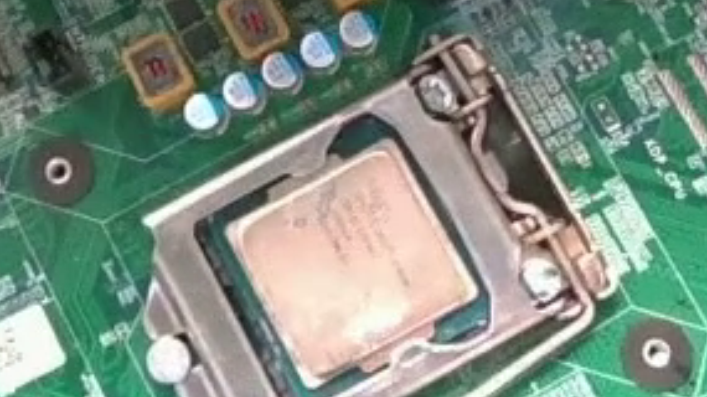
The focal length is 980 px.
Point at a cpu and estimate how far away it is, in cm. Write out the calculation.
Position in the image: (355, 261)
Edge pixels: (266, 311), (435, 215)
Span in the image = √((435 − 266)² + (311 − 215)²) = 194 px
Real span ≈ 3.2 cm
Distance from the camera = focal length × real span ÷ span in the image = 980 × 3.2 ÷ 194 = 16.2 cm
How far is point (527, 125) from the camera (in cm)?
16.6
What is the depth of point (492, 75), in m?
0.17
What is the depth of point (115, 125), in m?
0.17
